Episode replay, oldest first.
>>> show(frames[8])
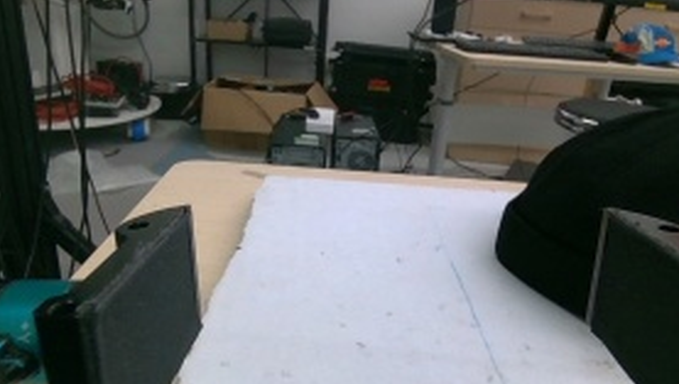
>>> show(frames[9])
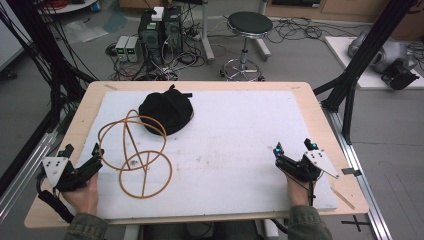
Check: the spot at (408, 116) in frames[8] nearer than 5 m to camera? Yes.
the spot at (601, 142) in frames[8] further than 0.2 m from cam Yes.
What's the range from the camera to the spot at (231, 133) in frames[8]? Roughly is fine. 2.7 m.
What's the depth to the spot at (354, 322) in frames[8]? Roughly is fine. 0.3 m.
